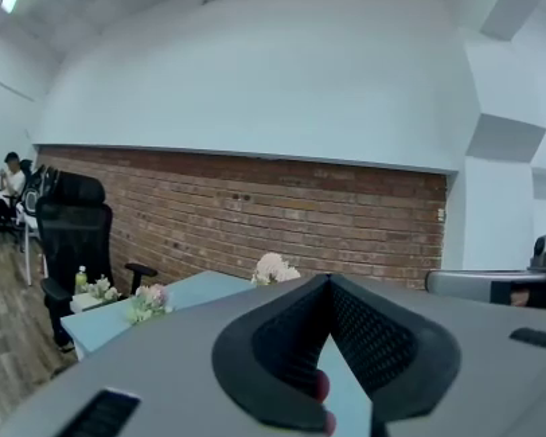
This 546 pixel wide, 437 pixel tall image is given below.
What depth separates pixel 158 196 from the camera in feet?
4.468

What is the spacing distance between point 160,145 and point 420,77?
1.545 metres

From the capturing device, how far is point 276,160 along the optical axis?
1.079m

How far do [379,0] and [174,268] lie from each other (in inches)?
85.93

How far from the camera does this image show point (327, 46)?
0.836m

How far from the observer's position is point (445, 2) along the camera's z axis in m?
0.534

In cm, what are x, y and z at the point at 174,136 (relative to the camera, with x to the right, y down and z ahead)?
(-61.6, -46.4, 115.7)

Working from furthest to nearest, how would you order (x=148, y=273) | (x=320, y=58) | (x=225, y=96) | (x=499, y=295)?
1. (x=148, y=273)
2. (x=225, y=96)
3. (x=320, y=58)
4. (x=499, y=295)

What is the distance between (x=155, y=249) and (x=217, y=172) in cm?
68.5

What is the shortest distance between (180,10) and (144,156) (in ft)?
4.539

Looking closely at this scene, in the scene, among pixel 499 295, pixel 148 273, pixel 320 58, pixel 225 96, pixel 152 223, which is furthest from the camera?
pixel 152 223

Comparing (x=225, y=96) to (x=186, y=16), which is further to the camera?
(x=186, y=16)

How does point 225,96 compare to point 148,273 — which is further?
point 148,273

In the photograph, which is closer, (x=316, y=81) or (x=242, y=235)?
(x=316, y=81)

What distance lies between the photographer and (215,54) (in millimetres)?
1081

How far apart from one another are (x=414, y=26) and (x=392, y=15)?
0.164m

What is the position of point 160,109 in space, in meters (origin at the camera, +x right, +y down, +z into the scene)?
(-0.787, -0.678, 1.213)

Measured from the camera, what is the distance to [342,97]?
821mm

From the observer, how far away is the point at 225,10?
1.086 m

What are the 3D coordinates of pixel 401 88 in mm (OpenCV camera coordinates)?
(603, -625, 716)

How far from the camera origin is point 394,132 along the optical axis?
0.745m

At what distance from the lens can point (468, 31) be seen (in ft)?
1.311

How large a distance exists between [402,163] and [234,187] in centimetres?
88.8
